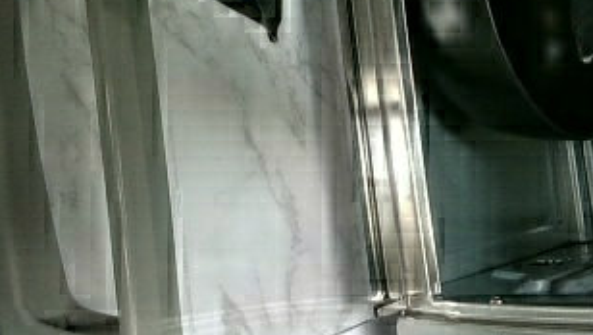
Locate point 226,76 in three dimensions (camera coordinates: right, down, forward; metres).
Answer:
(-0.034, -0.045, 0.290)

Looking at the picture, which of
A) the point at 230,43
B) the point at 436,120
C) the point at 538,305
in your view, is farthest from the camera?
the point at 436,120

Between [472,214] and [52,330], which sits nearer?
[52,330]

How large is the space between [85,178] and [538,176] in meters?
0.32

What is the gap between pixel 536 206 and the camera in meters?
0.42

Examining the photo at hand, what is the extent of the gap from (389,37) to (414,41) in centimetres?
1.8

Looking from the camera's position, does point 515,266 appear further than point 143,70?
Yes

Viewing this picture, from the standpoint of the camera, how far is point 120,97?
0.560 feet

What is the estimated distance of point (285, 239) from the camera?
0.30 metres

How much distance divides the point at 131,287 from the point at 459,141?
250mm

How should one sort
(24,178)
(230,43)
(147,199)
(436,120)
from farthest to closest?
1. (436,120)
2. (230,43)
3. (24,178)
4. (147,199)

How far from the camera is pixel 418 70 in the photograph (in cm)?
31.7

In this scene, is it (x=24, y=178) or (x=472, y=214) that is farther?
(x=472, y=214)

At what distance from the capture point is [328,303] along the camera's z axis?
31.9cm

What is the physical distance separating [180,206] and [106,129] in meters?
0.10

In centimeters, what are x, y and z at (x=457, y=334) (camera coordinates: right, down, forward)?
(7.8, 8.0, 28.8)

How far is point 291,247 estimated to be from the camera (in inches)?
12.10

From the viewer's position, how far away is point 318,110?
32.8cm

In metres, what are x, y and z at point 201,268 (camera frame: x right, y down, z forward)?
(-0.043, 0.046, 0.273)

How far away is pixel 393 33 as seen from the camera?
0.30 m

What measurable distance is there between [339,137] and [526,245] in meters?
0.16

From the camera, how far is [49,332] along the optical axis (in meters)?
0.18

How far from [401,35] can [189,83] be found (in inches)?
4.42
